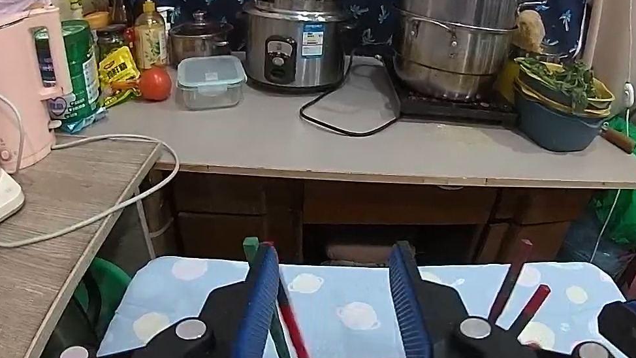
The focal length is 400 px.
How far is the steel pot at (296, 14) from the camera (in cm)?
91.6
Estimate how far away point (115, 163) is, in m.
0.571
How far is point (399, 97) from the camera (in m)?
0.856
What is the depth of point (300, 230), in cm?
88.5
